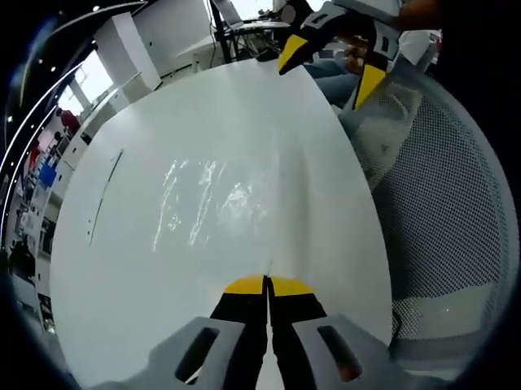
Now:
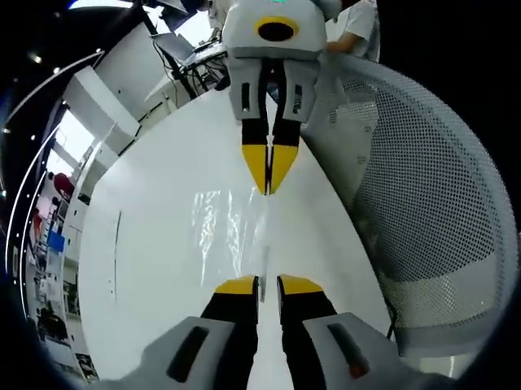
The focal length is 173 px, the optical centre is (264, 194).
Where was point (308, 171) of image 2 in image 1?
[340, 154]
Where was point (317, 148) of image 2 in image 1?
[352, 135]
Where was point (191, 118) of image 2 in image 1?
[224, 78]
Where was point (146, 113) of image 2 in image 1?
[170, 71]
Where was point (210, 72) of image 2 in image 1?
[248, 47]
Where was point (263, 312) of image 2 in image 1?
hidden
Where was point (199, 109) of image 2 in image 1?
[234, 72]
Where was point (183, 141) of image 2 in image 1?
[211, 96]
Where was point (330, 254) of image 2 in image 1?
[348, 239]
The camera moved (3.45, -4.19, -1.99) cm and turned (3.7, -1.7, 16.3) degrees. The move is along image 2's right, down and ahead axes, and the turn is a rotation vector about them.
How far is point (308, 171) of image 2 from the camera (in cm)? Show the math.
Match in image 1: (340, 154)
Lens distortion: too large to triangulate
Depth ≈ 27.1 cm
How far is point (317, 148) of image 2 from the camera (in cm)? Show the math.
Match in image 1: (352, 135)
Lens distortion: too large to triangulate
Depth ≈ 29.3 cm
